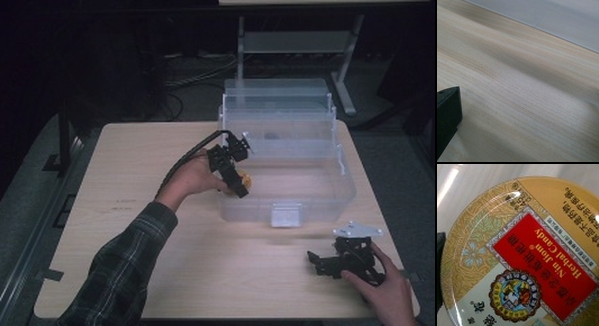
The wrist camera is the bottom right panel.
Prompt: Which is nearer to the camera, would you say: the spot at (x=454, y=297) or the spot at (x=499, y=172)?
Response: the spot at (x=454, y=297)

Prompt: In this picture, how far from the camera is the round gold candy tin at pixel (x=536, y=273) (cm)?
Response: 8.3 cm

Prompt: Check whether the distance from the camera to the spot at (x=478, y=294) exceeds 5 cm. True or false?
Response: true

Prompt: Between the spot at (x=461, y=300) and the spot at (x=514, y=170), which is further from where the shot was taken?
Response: the spot at (x=514, y=170)

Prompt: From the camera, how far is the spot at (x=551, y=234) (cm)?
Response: 8.3 cm

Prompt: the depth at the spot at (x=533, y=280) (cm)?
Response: 8.3 cm

